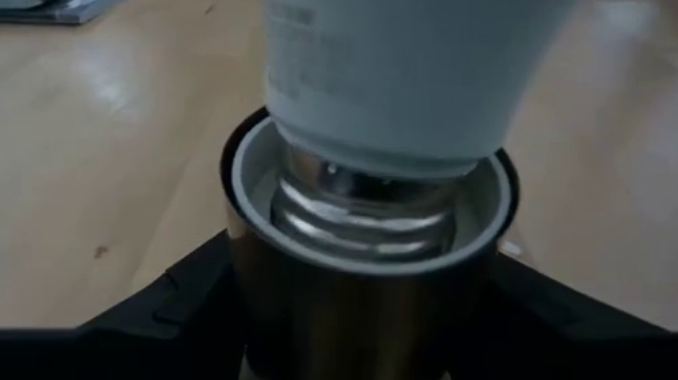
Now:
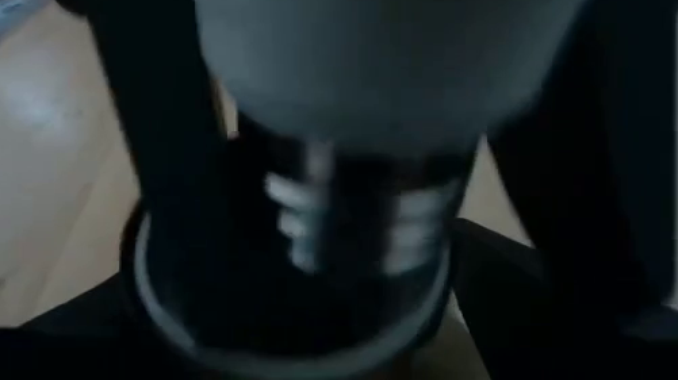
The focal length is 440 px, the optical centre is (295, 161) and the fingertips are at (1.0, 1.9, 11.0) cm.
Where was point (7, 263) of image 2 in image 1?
[108, 231]
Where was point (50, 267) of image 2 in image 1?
[149, 237]
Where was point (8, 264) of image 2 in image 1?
[109, 233]
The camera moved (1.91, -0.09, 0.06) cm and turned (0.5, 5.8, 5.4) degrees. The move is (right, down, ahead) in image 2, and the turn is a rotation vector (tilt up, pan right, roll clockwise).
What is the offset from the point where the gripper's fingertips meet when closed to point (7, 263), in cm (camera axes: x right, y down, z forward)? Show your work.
Same point in image 1: (108, 231)
Lens distortion: small
Without the rotation = (108, 231) rotated by (-0.5, -5.8, -5.4) degrees = (61, 259)
Shift in x = 61 - 7 = 54 px
Pixels from centre = 61 - 295 = -234 px
Depth = (focal length × move right - pixels from centre × move ahead) / shift = (440 × 1.91 - (-234) × 0.06) / 54 = (840.4 - (-14.04)) / 54 = 854.44 / 54 = 15.8 cm
Right of the camera ≈ -10.5 cm
Down from the camera ≈ 3.7 cm
From the fingertips = (right, down, depth) - fingertips = (-10.5, 3.7, 15.8) - (1.0, 1.9, 11.0) = (-11.5, 1.8, 4.8) cm
Between the fingers? no
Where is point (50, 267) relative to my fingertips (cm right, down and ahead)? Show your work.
Same point in image 1: (149, 237)
Lens distortion: small
Without the rotation = (149, 237) rotated by (-0.5, -5.8, -5.4) degrees = (106, 260)
Shift in x = 106 - 50 = 56 px
Pixels from centre = 106 - 295 = -189 px
Depth = (focal length × move right - pixels from centre × move ahead) / shift = (440 × 1.91 - (-189) × 0.06) / 56 = (840.4 - (-11.34)) / 56 = 851.74 / 56 = 15.2 cm
Right of the camera = (x - centre x) × depth / focal length = (50 - 295) × 15.2 / 440 = -8.5 cm
Down from the camera = (y - centre y) × depth / focal length = (267 - 161) × 15.2 / 440 = 3.7 cm
From the fingertips = (right, down, depth) - fingertips = (-8.5, 3.7, 15.2) - (1.0, 1.9, 11.0) = (-9.5, 1.8, 4.2) cm
Between the fingers? no
